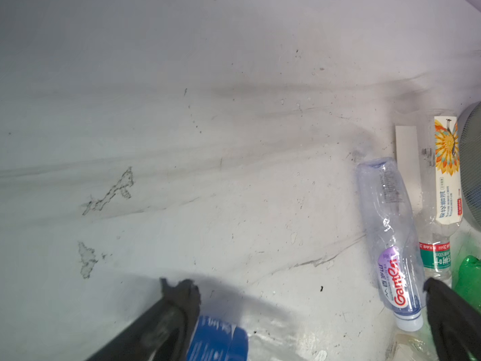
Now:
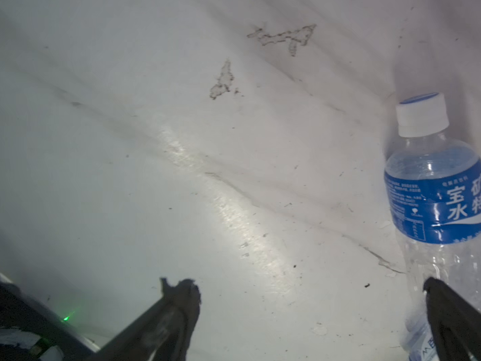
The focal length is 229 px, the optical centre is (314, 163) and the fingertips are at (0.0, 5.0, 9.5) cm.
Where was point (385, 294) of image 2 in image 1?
[340, 281]
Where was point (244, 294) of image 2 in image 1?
out of view
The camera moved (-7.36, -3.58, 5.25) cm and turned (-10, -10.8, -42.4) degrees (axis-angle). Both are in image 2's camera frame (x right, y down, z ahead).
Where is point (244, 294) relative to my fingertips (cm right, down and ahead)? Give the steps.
Same point in image 1: out of view, so can't triangulate
Estimated depth ≈ 21.6 cm
Right of the camera ≈ -6.7 cm
Down from the camera ≈ 11.7 cm
Offset = (right, down, depth) - fingertips = (-6.7, 11.7, 21.6) - (0.0, 5.0, 9.5) = (-6.7, 6.7, 12.1) cm
Between the fingers? no
